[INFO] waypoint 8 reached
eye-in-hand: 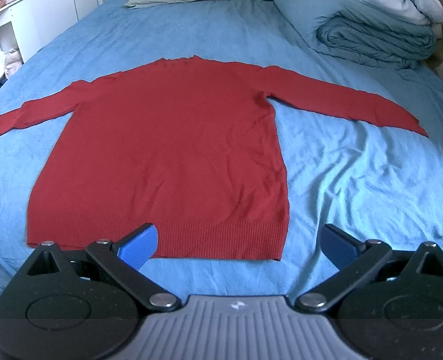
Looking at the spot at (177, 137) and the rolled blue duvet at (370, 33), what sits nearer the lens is the spot at (177, 137).
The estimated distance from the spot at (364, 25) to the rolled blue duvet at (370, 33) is 3.2 centimetres.
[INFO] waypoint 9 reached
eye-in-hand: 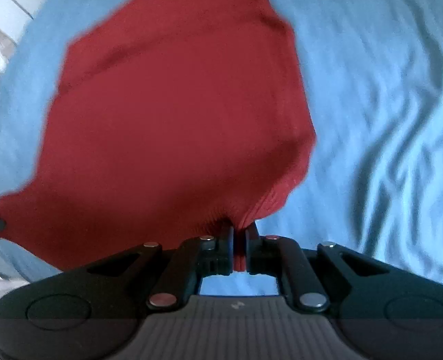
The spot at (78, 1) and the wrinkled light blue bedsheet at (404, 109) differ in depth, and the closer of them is the wrinkled light blue bedsheet at (404, 109).
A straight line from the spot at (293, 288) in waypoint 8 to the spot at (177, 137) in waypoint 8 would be 31.3 centimetres long.
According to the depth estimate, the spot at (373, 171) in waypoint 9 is 17.6 centimetres from the camera.
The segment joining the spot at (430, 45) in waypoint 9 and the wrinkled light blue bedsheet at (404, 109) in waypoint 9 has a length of 11.3 centimetres.
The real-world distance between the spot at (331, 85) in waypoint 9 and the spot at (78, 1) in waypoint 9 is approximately 69.9 centimetres.
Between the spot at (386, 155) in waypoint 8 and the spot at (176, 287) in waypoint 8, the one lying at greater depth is the spot at (386, 155) in waypoint 8.
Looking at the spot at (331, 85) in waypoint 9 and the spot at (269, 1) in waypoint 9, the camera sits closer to the spot at (331, 85) in waypoint 9.
